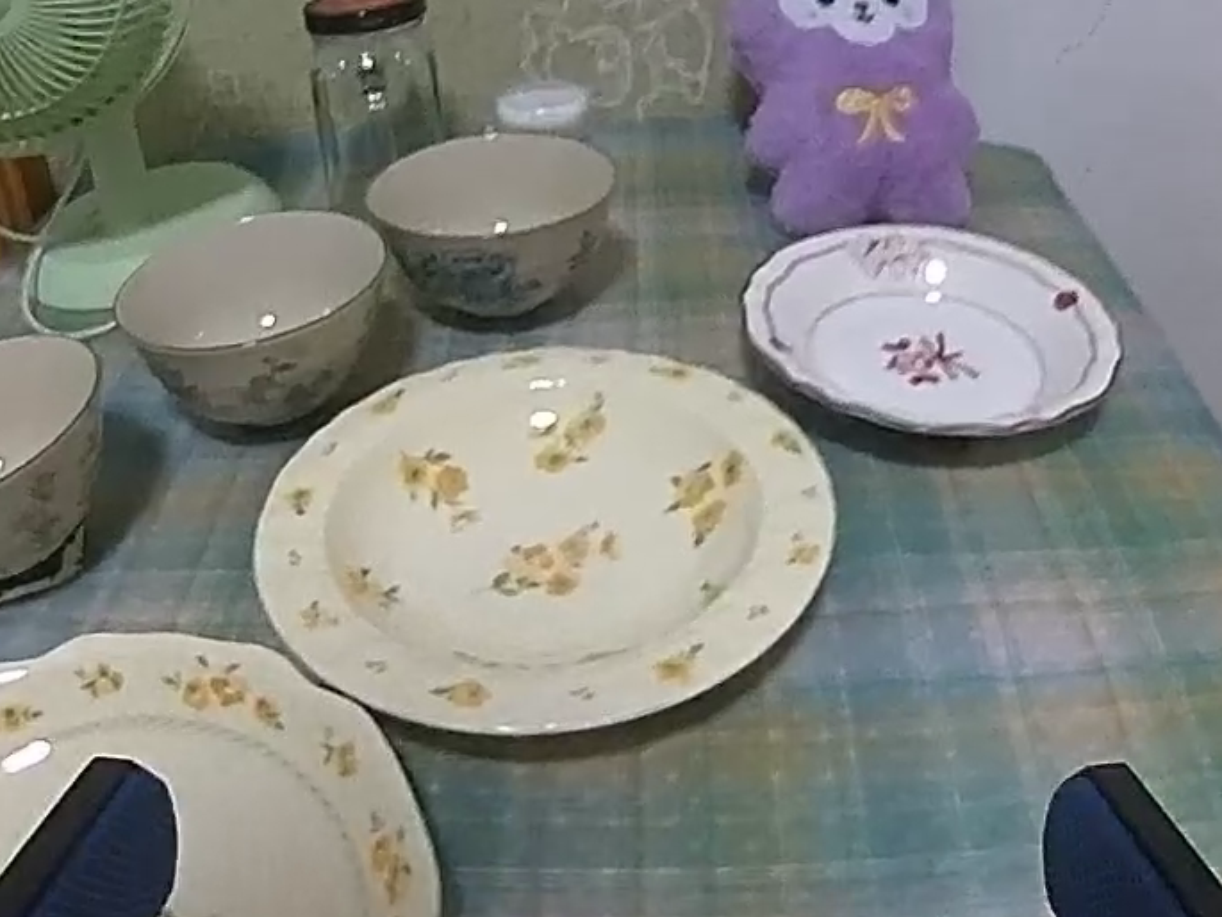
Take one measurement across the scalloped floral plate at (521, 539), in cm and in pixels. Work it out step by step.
Physical size ≈ 20.2 cm
Opposite edges: (261, 592), (831, 490)
Size in the image = √((831 - 261)² + (592 - 490)²) = 579 px
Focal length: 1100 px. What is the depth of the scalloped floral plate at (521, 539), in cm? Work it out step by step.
Depth = focal length × physical size / size in the image = 1100 × 20.2 / 579 = 38.4 cm
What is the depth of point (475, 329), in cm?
54.9
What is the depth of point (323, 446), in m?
0.422
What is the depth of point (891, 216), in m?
0.601
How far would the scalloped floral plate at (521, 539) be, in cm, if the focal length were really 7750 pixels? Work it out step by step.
Depth = focal length × physical size / size in the image = 7750 × 20.2 / 579 = 270.4 cm
